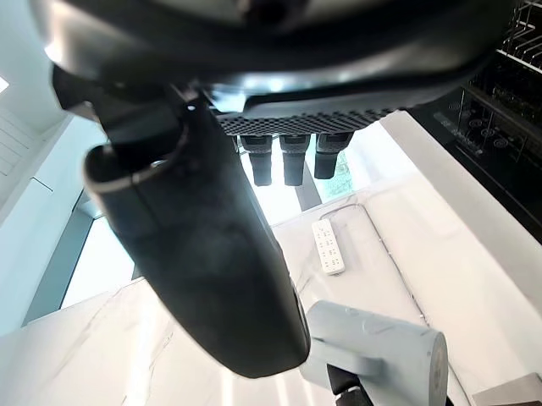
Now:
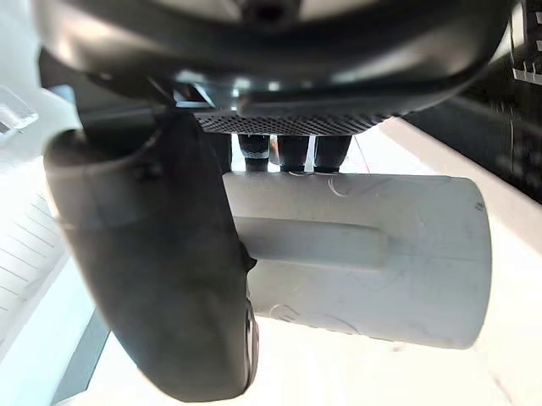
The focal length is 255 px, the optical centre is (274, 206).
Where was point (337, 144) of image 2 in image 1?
on the gripper
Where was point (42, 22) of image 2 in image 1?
on the gripper
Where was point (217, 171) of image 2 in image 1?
on the gripper
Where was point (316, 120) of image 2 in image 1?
on the gripper
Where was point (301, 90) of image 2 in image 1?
on the gripper
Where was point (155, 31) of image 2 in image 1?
on the gripper
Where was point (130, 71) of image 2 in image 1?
on the gripper
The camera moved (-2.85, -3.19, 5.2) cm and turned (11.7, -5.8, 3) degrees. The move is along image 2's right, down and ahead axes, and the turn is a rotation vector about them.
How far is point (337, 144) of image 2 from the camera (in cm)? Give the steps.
Match in image 1: it moves with the camera, so can't triangulate
Estimated depth ~ 11.7 cm
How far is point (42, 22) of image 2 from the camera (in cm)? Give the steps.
Match in image 1: it moves with the camera, so can't triangulate
Estimated depth ~ 4.1 cm
